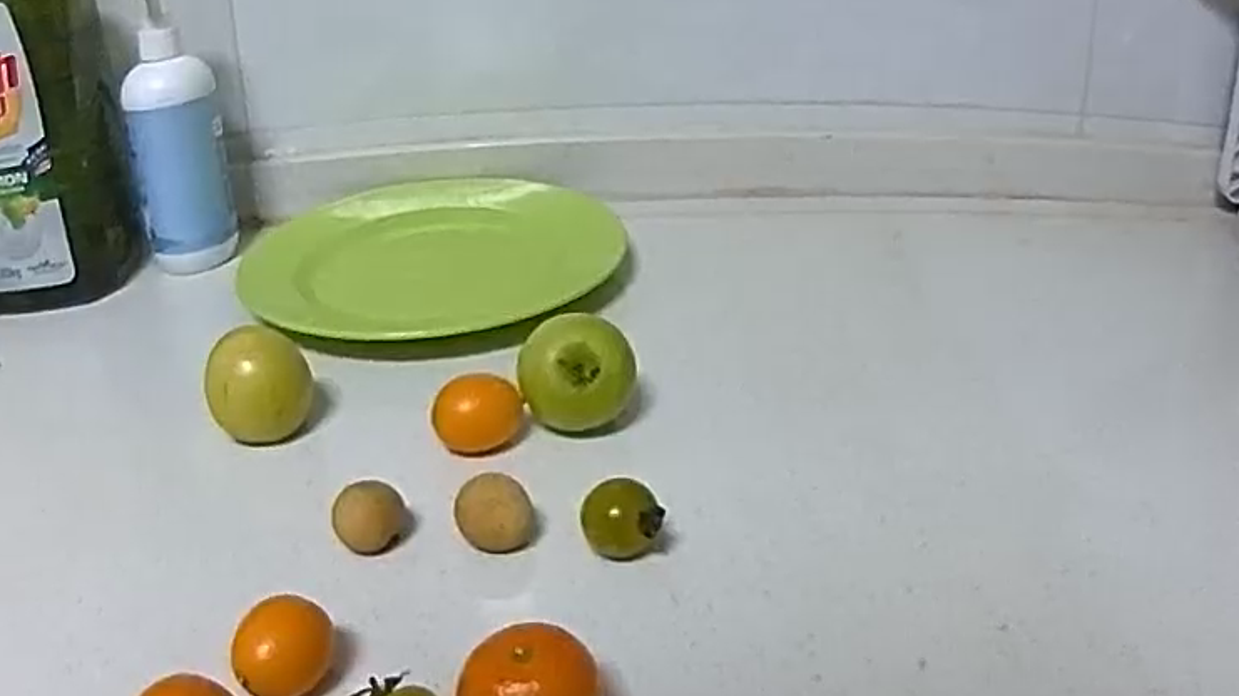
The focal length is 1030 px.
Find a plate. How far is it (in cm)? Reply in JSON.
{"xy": [435, 261], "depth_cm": 59.7}
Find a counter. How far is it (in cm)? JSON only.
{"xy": [920, 634], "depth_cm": 33.6}
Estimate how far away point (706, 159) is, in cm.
67.2
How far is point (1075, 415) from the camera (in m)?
0.450
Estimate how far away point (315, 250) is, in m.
0.602
